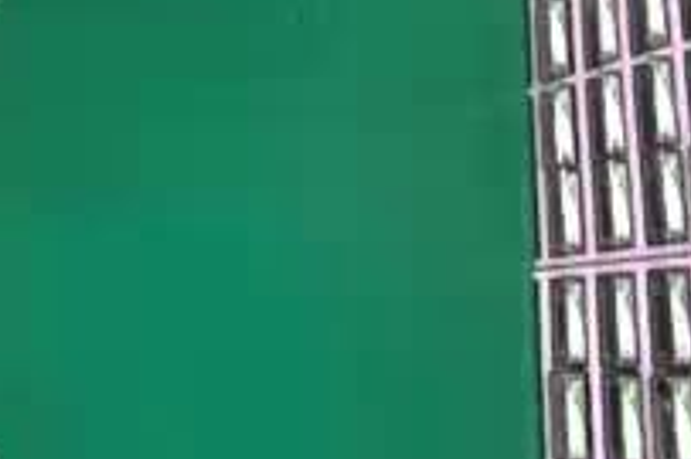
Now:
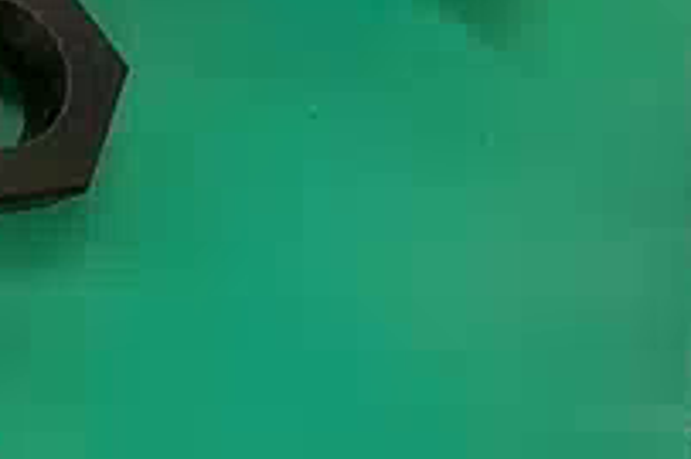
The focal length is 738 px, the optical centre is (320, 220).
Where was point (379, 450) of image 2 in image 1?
[214, 322]
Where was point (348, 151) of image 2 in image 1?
[140, 43]
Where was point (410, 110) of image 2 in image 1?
out of view
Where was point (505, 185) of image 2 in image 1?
[311, 64]
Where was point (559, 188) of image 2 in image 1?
[368, 64]
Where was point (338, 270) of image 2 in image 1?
[146, 158]
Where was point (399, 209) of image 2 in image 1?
[203, 95]
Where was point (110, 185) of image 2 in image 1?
out of view
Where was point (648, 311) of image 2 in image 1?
[472, 171]
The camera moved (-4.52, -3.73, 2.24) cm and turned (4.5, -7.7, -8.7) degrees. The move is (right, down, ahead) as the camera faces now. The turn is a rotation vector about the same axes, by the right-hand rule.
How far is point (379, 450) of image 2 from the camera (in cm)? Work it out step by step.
Match in image 1: (214, 322)
Lens distortion: small
Without the rotation = (214, 322) rotated by (-4.5, 7.7, 8.7) degrees = (294, 370)
Parallax in x = 294 - 379 = -85 px
Pixels from centre = 294 - 320 = -26 px
Depth = (focal length * move right - pixels from centre * move ahead) / parallax = (738 * (-4.52) - (-26) * 2.24) / (-85) = (-3335.76 - (-58.24)) / (-85) = -3277.52 / (-85) = 38.6 cm
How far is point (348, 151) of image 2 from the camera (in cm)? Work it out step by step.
Match in image 1: (140, 43)
Lens distortion: small
Without the rotation = (140, 43) rotated by (-4.5, 7.7, 8.7) degrees = (267, 89)
Parallax in x = 267 - 348 = -81 px
Pixels from centre = 267 - 320 = -53 px
Depth = (focal length * move right - pixels from centre * move ahead) / parallax = (738 * (-4.52) - (-53) * 2.24) / (-81) = (-3335.76 - (-118.72)) / (-81) = -3217.04 / (-81) = 39.7 cm
